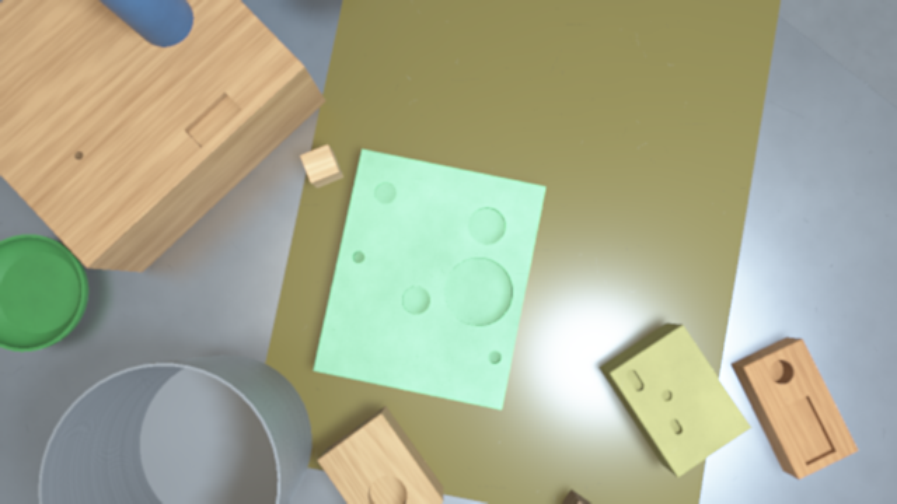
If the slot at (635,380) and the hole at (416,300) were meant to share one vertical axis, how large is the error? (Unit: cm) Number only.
15.3
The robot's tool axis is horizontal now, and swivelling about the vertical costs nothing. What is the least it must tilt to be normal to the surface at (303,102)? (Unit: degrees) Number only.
0
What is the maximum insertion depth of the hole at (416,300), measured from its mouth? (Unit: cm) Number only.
0.7
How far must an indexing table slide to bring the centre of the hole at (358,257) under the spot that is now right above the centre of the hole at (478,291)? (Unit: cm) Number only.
8.6
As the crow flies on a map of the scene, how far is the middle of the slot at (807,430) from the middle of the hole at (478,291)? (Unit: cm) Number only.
23.7
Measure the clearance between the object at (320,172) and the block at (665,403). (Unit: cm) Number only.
22.5
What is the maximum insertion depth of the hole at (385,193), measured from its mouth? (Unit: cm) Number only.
0.3
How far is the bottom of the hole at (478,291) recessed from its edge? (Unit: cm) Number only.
0.8
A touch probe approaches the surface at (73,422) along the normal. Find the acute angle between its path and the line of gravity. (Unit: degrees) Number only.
88
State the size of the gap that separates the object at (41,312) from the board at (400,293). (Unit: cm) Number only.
16.2
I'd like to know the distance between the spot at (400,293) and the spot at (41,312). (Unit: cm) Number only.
25.3
